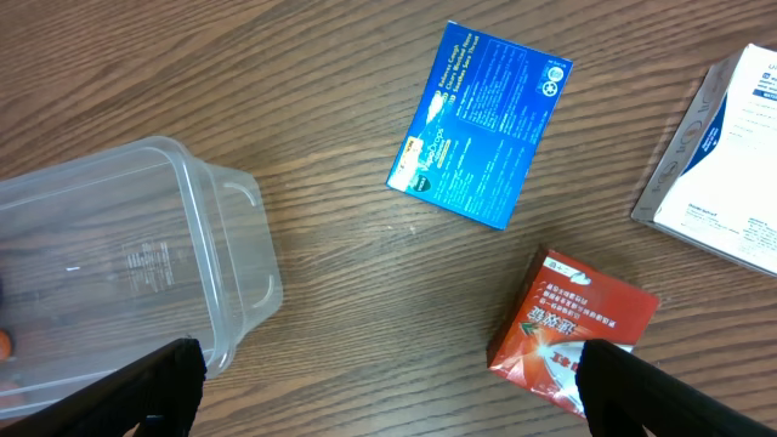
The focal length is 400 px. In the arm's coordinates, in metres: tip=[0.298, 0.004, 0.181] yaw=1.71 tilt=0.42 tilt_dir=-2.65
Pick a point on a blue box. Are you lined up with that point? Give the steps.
Blue box: at (494, 85)
Spot straight below the gripper: (426, 255)
Error right in the image ≈ 0.042 m
Error up in the image ≈ 0.111 m
Image right, in the arm's axes = (cos(yaw), sin(yaw)) = (cos(1.71), sin(1.71)) = (-0.139, 0.990)
Image up, in the arm's axes = (-sin(yaw), cos(yaw)) = (-0.990, -0.139)
Move = error right × image right + error up × image up = 0.042 × (-0.139, 0.990) + 0.111 × (-0.990, -0.139) = (-0.116, 0.026) m
Goal = tip + move = (0.298, 0.004) + (-0.116, 0.026) = (0.182, 0.030) m
Distance to move = √((-0.116)² + 0.026²) = 0.119 m
Lined up (within 0.02 m)? 0.119 ≥ 0.02, so no
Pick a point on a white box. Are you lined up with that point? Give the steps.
White box: at (708, 199)
Spot straight below the gripper: (426, 255)
Error right in the image ≈ 0.160 m
Error up in the image ≈ 0.041 m
Image right, in the arm's axes = (cos(yaw), sin(yaw)) = (cos(1.71), sin(1.71)) = (-0.139, 0.990)
Image up, in the arm's axes = (-sin(yaw), cos(yaw)) = (-0.990, -0.139)
Move = error right × image right + error up × image up = 0.160 × (-0.139, 0.990) + 0.041 × (-0.990, -0.139) = (-0.063, 0.153) m
Goal = tip + move = (0.298, 0.004) + (-0.063, 0.153) = (0.235, 0.157) m
Distance to move = √((-0.063)² + 0.153²) = 0.165 m
Lined up (within 0.02 m)? 0.165 ≥ 0.02, so no
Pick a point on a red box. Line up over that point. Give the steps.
Red box: at (578, 307)
Spot straight below the gripper: (426, 255)
Error right in the image ≈ 0.094 m
Error up in the image ≈ -0.025 m
Image right, in the arm's axes = (cos(yaw), sin(yaw)) = (cos(1.71), sin(1.71)) = (-0.139, 0.990)
Image up, in the arm's axes = (-sin(yaw), cos(yaw)) = (-0.990, -0.139)
Move = error right × image right + error up × image up = 0.094 × (-0.139, 0.990) + (-0.025) × (-0.990, -0.139) = (0.012, 0.097) m
Goal = tip + move = (0.298, 0.004) + (0.012, 0.097) = (0.310, 0.101) m
Distance to move = √(0.012² + 0.097²) = 0.098 m
Lined up before moving (within 0.02 m)? 0.098 ≥ 0.02, so no
